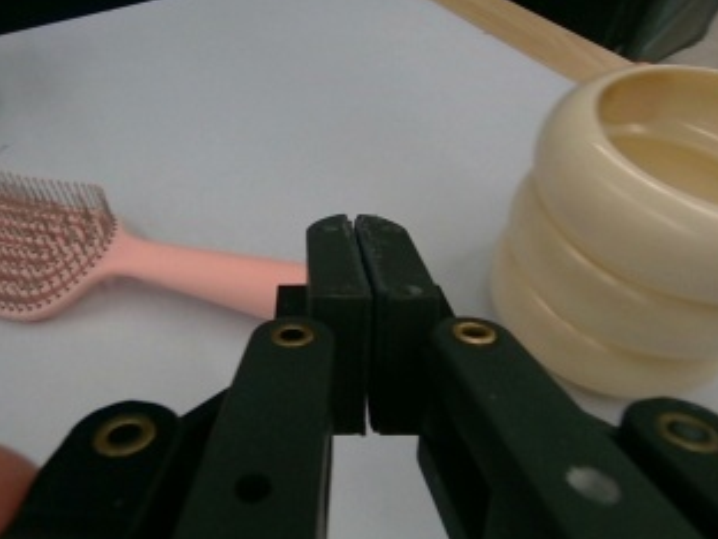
Please report the distance between the lens and the brush @ (3, 240).
[A] 13.5 cm
[B] 7.8 cm
[C] 23.4 cm
[D] 40.7 cm
[C] 23.4 cm
Please estimate how far pixel (104, 146) lies from the brush @ (3, 240).
[A] 9.5 cm
[B] 3.0 cm
[C] 5.3 cm
[A] 9.5 cm
I need the actual distance from pixel (553, 169) to the cup @ (659, 224), not the on-screen one.
[A] 3.8 cm
[B] 2.5 cm
[A] 3.8 cm
Okay, pixel (104, 146) versus the cup @ (659, 224): which one's closer to the camera?
[A] pixel (104, 146)
[B] the cup @ (659, 224)
[B] the cup @ (659, 224)
Check: pixel (569, 166) nearer than 9 cm to camera?
[A] Yes
[B] No
[B] No
